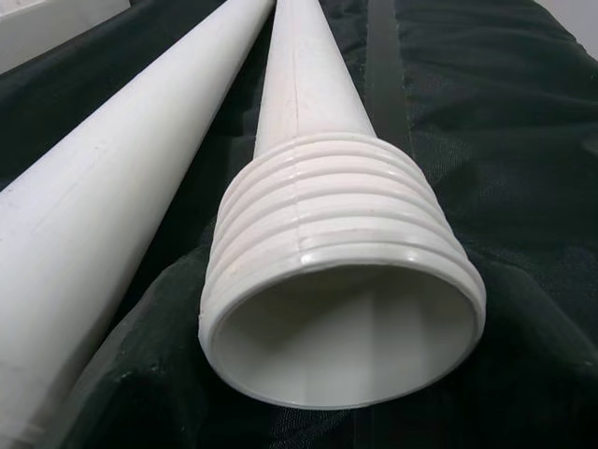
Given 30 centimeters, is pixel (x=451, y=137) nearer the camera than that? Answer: yep
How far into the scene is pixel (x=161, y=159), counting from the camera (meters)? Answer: 0.112 meters
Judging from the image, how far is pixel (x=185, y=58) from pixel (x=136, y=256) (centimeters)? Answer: 9.5 centimeters
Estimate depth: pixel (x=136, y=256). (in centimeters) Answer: 9.4 centimeters
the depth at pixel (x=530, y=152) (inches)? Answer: 5.1 inches
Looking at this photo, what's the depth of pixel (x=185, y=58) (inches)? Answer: 6.0 inches
